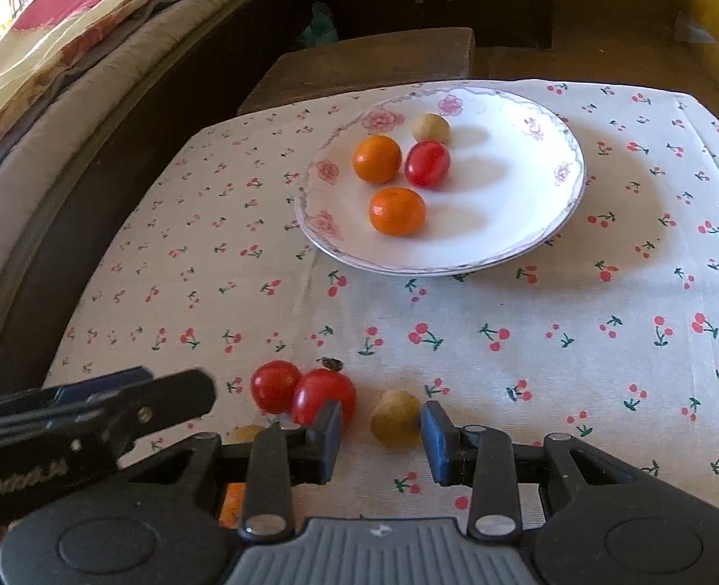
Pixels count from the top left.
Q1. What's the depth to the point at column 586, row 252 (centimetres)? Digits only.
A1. 19.8

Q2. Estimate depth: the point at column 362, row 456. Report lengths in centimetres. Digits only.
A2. 17.8

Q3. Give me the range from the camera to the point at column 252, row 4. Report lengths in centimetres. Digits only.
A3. 56.1

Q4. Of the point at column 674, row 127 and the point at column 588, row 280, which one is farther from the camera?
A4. point at column 674, row 127

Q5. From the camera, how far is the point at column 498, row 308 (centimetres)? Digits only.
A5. 19.7

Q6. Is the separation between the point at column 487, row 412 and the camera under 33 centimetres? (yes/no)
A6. Yes.

